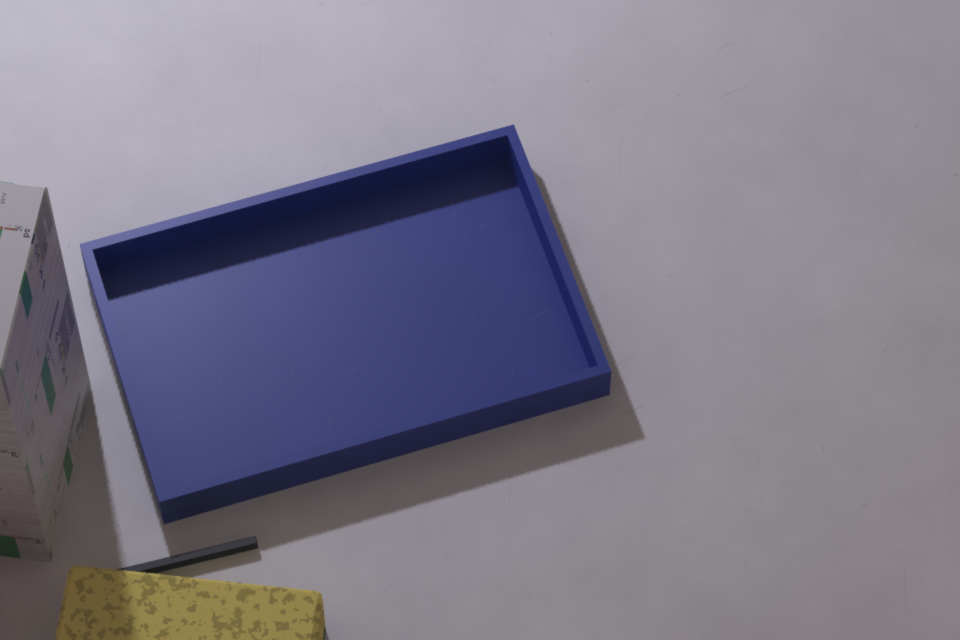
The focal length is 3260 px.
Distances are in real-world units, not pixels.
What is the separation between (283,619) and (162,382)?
146mm

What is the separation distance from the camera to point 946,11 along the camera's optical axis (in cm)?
154.4

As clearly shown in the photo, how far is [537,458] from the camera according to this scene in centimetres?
142.7

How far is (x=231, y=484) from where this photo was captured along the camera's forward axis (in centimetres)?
140.0

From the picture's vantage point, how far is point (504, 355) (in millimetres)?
1449

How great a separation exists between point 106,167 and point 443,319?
0.176 metres

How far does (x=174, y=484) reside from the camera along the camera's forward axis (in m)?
1.418

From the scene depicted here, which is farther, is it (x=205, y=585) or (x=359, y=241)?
(x=359, y=241)

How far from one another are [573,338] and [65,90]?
271mm

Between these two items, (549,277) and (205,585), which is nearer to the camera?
(205,585)

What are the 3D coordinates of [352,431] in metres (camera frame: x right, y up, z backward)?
(-0.056, -0.049, -1.431)

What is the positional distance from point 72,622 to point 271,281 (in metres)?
0.200

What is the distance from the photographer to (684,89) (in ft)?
4.995

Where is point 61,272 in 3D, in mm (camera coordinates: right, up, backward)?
(-173, 20, -1347)

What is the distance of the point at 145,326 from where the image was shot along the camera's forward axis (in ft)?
4.779

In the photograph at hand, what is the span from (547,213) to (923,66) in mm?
202

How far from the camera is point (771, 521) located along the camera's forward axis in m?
1.412

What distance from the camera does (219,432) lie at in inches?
56.31

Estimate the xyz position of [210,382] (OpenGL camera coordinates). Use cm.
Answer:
(-11.9, -2.8, -144.3)

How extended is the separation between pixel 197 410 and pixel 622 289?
0.653 ft
